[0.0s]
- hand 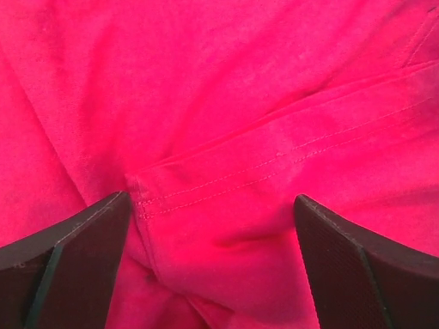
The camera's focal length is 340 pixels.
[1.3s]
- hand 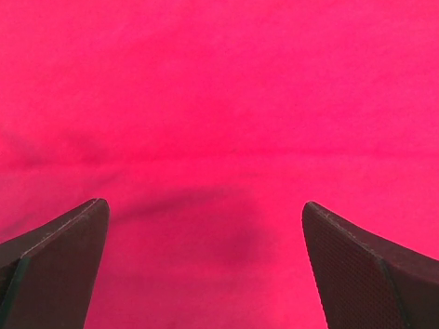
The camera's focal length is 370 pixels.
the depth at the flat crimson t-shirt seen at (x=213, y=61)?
About 18.1 centimetres
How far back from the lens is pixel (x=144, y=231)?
About 18.4 centimetres
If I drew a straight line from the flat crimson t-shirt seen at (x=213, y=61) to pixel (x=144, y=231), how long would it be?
About 9.3 centimetres
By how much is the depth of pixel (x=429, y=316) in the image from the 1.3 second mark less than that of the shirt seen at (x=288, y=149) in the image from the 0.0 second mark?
9.2 centimetres
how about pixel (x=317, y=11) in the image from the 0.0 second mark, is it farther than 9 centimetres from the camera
Yes
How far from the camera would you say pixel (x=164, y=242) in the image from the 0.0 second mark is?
About 14.6 centimetres
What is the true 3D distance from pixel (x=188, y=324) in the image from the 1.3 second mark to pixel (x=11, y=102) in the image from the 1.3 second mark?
About 14.3 centimetres
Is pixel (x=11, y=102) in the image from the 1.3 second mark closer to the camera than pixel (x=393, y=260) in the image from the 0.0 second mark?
No
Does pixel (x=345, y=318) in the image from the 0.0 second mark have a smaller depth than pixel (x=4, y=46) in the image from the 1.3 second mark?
Yes
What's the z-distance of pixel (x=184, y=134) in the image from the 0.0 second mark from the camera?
About 15.5 centimetres
